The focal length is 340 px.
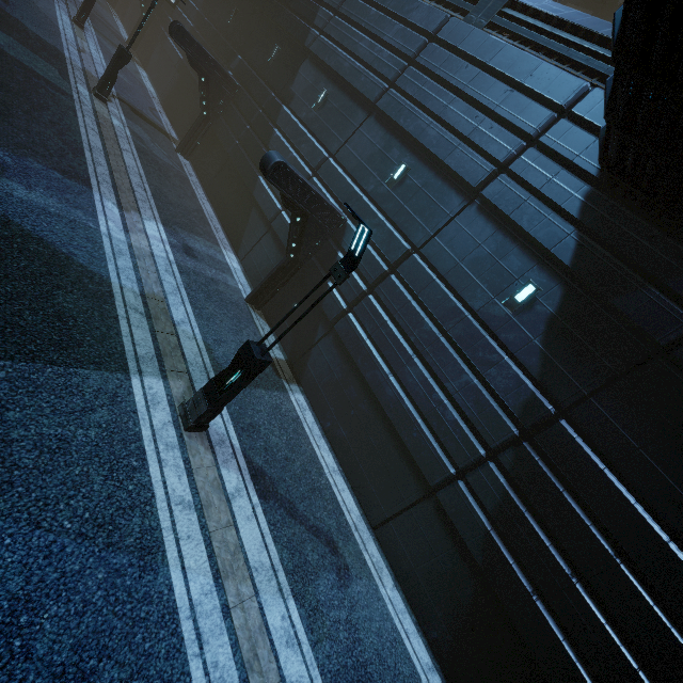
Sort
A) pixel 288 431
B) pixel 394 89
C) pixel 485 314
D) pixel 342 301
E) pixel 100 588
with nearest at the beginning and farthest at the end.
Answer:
pixel 100 588, pixel 485 314, pixel 288 431, pixel 342 301, pixel 394 89

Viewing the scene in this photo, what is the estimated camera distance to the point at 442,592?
28.0ft

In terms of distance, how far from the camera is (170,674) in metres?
4.59

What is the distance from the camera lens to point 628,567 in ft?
22.2

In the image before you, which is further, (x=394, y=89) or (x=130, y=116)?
(x=130, y=116)

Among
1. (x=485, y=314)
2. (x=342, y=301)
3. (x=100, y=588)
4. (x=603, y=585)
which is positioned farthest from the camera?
(x=342, y=301)

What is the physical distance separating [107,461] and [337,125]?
14.0m

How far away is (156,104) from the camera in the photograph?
22562mm

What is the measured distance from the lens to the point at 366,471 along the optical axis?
1027 cm

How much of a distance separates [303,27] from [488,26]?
9.22 meters

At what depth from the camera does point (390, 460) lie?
994cm

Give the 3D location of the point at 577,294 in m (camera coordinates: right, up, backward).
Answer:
(5.70, 1.15, -8.23)

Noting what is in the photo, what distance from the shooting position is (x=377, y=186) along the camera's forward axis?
39.9 feet

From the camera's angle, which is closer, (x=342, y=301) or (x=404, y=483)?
(x=404, y=483)

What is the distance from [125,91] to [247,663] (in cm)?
2632

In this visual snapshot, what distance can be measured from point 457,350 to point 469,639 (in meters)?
6.94

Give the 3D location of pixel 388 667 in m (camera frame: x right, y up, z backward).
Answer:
(1.01, -6.90, -7.23)

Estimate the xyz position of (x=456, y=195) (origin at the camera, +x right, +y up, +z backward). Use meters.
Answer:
(3.51, 4.46, -10.45)

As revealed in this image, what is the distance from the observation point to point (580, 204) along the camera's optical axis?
8.40m

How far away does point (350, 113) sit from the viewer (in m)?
13.6

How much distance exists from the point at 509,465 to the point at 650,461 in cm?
263

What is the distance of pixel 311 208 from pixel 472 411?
7903 millimetres

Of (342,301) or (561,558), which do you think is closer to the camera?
(561,558)
